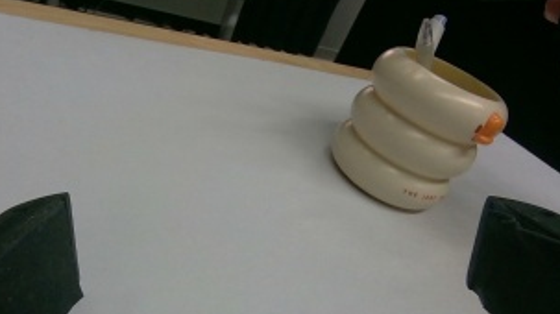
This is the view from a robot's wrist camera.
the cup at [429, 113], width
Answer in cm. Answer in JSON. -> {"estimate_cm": 9.7}
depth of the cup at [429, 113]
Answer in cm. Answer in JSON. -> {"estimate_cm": 26.7}
